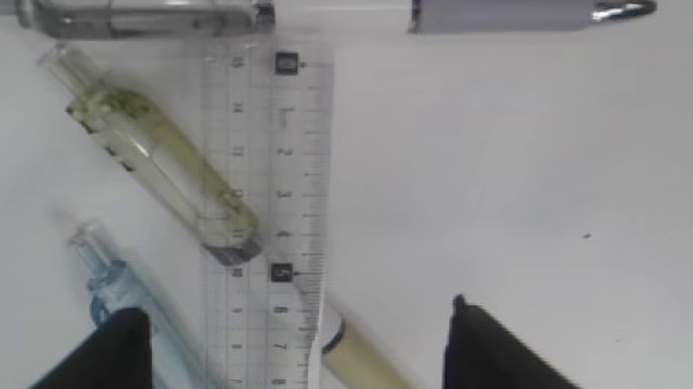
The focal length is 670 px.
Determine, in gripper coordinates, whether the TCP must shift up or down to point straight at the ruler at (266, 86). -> Up.
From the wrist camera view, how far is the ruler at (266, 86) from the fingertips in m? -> 0.063 metres.
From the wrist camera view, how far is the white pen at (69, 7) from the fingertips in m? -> 0.084 metres.
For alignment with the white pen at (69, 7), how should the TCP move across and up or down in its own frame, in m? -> Left by 0.047 metres and up by 0.055 metres.
